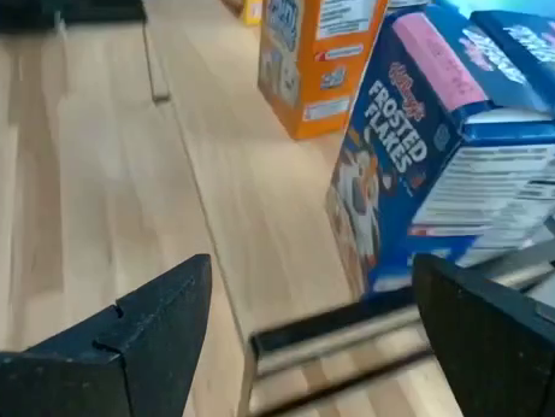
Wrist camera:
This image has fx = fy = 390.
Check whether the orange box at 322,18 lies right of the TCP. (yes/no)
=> yes
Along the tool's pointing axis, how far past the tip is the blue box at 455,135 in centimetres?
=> Something like 2.1 cm.
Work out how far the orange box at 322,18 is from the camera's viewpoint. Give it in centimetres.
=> About 21.2 cm from the camera.
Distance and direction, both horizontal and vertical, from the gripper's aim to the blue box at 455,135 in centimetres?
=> Move the gripper 4.2 cm to the right and 3.3 cm up.
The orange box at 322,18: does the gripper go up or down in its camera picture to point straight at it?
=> Shift up.
